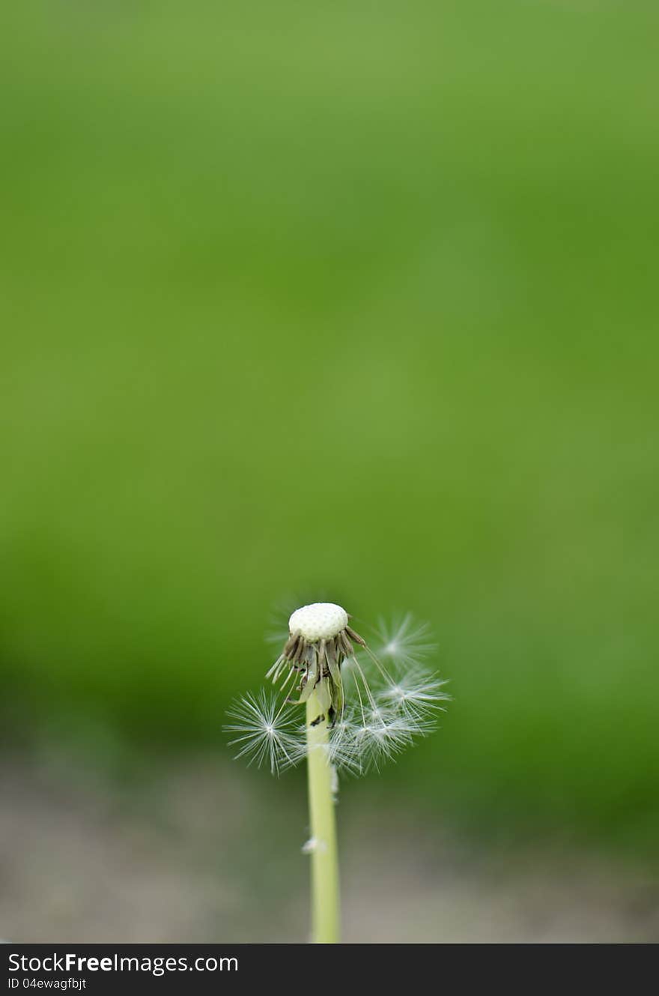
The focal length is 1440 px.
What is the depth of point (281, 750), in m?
0.267
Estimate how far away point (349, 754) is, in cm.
25.6
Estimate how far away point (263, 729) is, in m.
0.272
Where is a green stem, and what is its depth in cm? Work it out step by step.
Position in the image: (320, 830)
Opposite edges: (314, 694), (326, 943)
Size in the image = √((326 - 314)² + (943 - 694)²) = 249 px
True size ≈ 4.2 cm
Distance from the camera = focal length · true size / size in the image = 1440 · 4.2 / 249 = 24.3 cm
